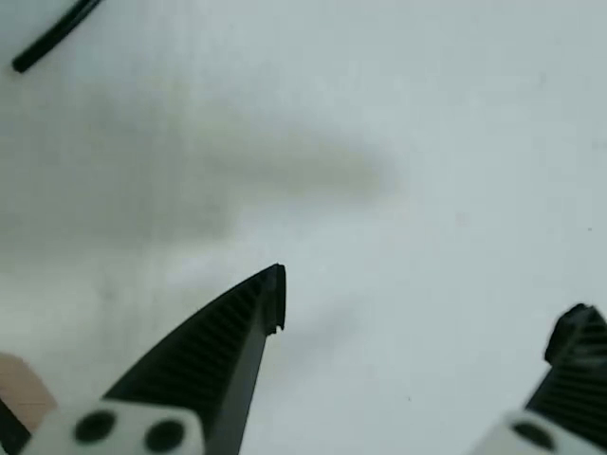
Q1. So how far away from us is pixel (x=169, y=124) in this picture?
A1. 12.7 cm

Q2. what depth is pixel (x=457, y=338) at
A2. 19.1 cm

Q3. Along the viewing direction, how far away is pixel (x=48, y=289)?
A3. 13.1 cm

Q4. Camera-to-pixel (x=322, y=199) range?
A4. 15.0 cm

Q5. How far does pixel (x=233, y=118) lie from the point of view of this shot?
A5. 13.2 cm

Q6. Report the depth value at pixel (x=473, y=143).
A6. 16.2 cm

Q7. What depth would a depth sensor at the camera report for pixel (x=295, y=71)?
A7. 13.4 cm

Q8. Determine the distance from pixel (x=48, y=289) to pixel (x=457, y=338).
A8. 16.1 cm

